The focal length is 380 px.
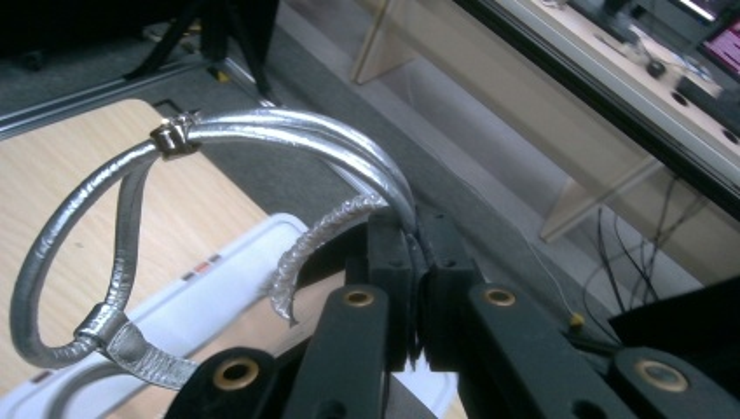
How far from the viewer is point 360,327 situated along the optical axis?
6.3 centimetres

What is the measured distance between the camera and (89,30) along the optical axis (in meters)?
1.15

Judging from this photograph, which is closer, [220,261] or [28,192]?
[220,261]

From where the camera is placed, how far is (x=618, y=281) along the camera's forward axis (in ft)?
5.04

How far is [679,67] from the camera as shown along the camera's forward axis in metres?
1.26

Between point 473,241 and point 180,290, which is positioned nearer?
point 180,290

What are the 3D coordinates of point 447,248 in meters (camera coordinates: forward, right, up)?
(0.085, 0.017, -0.009)

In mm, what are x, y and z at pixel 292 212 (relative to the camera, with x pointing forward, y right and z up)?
(1212, -246, -9)

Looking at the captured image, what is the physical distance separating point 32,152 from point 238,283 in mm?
386

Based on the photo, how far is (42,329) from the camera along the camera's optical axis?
0.40m

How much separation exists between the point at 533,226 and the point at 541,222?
60mm

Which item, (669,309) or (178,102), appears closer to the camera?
(669,309)

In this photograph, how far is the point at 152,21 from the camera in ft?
4.15

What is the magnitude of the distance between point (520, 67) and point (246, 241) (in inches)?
49.07

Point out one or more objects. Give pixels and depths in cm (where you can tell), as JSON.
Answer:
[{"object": "silver straps", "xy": [287, 135]}, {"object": "box", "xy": [219, 269], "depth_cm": 31.9}]

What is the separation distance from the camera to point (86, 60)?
1189mm

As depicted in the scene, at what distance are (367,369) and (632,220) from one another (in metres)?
1.53

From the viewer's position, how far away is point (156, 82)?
1.25m
